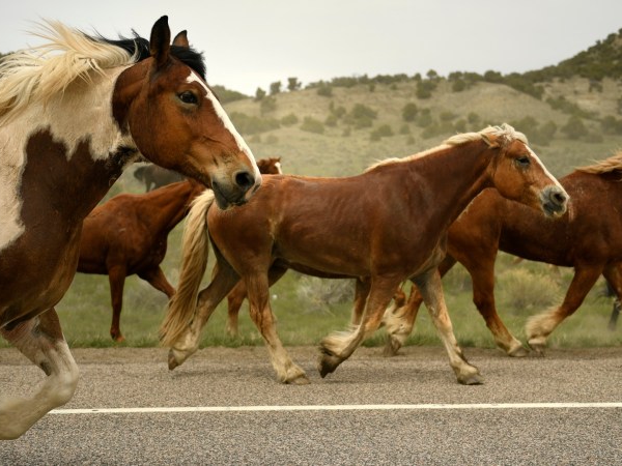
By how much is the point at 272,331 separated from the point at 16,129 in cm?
452

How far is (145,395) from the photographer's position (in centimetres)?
773

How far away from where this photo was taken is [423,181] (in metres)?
8.84

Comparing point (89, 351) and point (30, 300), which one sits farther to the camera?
point (89, 351)

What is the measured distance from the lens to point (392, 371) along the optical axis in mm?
9018

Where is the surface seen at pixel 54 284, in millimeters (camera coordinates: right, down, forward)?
(-1214, 243, 4492)

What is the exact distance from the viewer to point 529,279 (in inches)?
693

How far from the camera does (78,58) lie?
15.4ft

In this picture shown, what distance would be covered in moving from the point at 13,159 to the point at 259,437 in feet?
8.24

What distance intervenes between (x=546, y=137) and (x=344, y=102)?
1470 cm

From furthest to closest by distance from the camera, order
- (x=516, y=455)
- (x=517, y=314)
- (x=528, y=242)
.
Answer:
(x=517, y=314) > (x=528, y=242) > (x=516, y=455)

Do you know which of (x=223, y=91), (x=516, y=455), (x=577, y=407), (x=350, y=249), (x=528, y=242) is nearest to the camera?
(x=516, y=455)

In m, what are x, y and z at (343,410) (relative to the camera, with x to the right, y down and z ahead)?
(0.24, 1.31, 6.98)

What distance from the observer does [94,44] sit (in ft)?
15.8

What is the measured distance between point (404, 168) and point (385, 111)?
46.7 m

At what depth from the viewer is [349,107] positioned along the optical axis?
185 feet

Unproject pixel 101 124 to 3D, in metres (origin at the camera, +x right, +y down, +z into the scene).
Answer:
(-1.02, -0.53, 4.63)

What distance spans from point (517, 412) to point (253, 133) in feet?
142

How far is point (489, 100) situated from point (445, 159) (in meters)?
46.8

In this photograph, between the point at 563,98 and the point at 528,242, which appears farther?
the point at 563,98

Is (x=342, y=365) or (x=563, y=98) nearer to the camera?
(x=342, y=365)

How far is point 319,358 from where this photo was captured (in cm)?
841

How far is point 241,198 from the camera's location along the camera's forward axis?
14.4ft
